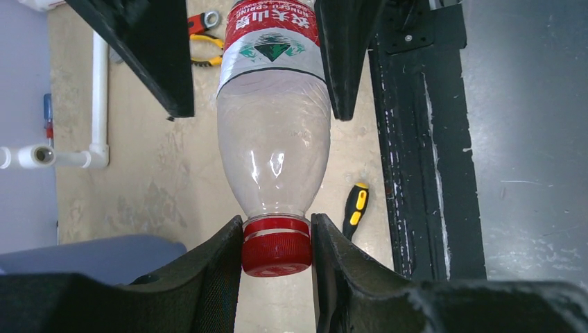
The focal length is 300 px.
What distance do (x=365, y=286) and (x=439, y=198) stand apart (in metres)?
0.412

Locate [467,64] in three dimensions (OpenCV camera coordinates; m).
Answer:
(0.240, -0.149, 0.421)

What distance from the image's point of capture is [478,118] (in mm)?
415

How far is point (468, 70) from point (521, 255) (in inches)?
10.44

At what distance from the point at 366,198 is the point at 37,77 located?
0.776m

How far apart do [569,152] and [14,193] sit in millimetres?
975

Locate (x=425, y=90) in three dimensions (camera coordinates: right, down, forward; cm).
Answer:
(18.7, -11.6, 43.7)

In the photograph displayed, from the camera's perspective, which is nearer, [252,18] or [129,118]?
[252,18]

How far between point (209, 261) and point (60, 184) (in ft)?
2.514

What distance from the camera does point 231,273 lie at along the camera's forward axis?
9.8cm

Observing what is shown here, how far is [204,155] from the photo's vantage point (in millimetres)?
551

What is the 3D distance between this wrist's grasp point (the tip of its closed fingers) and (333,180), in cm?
33.8

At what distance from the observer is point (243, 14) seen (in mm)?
185

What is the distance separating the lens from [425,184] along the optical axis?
43.6 centimetres

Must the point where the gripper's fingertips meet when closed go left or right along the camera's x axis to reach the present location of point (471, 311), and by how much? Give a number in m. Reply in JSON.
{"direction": "right", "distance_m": 0.027}

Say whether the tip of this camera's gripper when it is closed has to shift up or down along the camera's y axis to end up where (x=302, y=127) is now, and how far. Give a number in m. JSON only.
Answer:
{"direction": "up", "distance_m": 0.046}

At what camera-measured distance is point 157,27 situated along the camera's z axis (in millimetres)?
128

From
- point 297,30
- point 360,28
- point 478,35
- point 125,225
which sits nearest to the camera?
point 360,28

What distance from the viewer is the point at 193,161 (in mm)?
558

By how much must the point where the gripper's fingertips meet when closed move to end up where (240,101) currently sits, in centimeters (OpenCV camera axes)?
(-2.3, -6.0, 0.9)

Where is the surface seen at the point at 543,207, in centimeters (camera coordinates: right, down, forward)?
(32.5, 5.1, 39.0)

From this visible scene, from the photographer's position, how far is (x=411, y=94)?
1.457 feet

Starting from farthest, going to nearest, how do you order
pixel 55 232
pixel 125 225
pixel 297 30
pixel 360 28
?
pixel 55 232, pixel 125 225, pixel 297 30, pixel 360 28

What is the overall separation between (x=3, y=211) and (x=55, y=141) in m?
0.170

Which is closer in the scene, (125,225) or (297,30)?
(297,30)

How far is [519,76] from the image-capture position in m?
0.402
